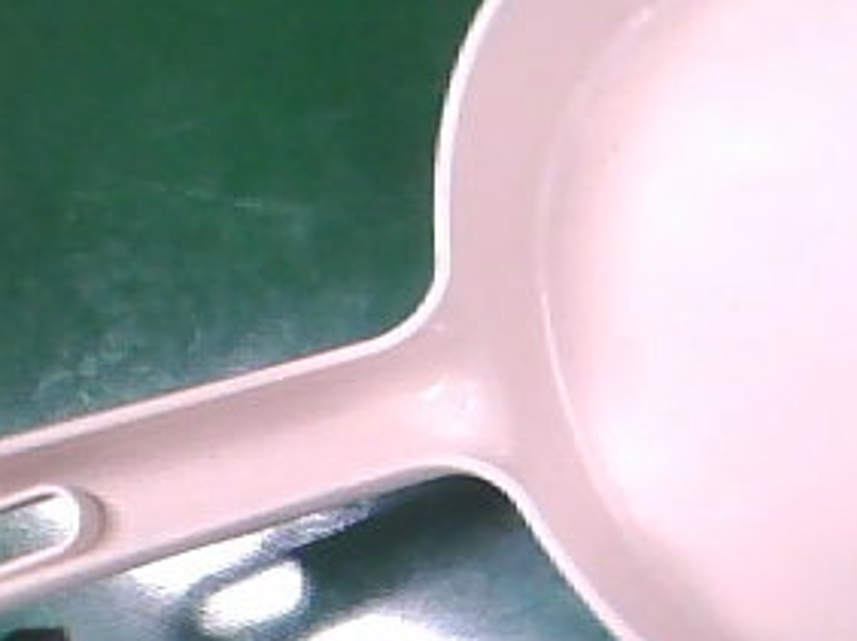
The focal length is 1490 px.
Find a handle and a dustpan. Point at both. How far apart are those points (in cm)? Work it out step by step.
Handle: pixel (138, 484), depth ≈ 28.8 cm
Dustpan: pixel (846, 305), depth ≈ 34.9 cm
Offset across the image ≈ 15.5 cm
Depth offset = 34.9 − 28.8 = 6.1 cm
Total distance = √(offset across the image² + depth offset²) = √(15.5² + 6.1²) = 16.7 cm
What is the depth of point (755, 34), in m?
0.366
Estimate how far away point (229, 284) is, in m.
0.381
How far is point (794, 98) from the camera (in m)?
0.363
